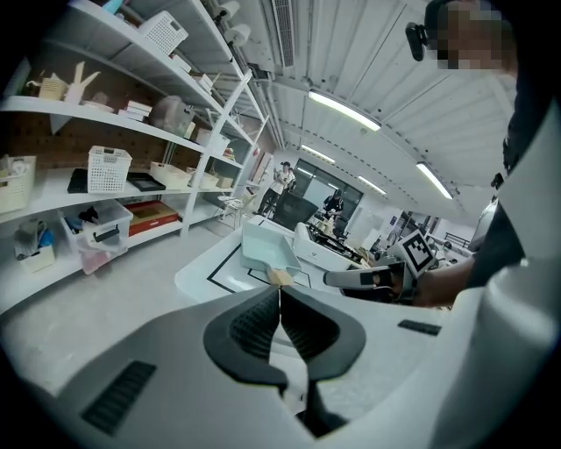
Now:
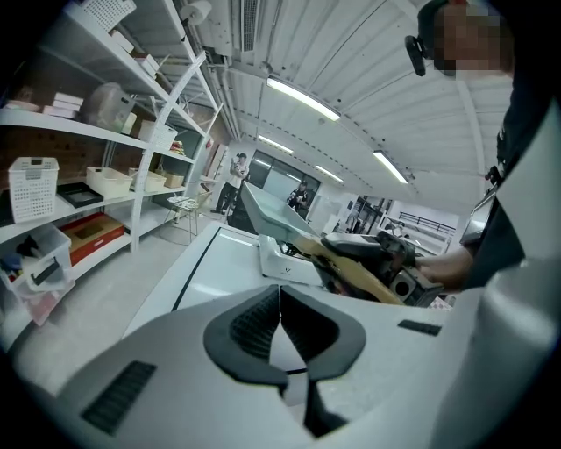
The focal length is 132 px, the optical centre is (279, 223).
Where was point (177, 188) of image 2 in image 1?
[226, 189]
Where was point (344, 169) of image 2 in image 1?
[388, 181]
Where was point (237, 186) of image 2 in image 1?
[279, 192]
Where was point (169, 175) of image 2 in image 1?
[221, 177]
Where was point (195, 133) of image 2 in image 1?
[244, 142]
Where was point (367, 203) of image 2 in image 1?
[412, 219]
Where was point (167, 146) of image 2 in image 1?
[221, 152]
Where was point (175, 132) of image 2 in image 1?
[228, 140]
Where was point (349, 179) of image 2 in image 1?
[393, 192]
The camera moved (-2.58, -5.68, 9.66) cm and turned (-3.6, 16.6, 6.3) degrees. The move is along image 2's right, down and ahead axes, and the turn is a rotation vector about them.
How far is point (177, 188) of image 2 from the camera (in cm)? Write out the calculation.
Same point in image 1: (226, 189)
Lens distortion: too large to triangulate
Estimated depth: about 142.9 cm
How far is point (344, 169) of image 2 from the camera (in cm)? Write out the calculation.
Same point in image 1: (388, 181)
Lens distortion: too large to triangulate
Estimated depth: about 423.7 cm
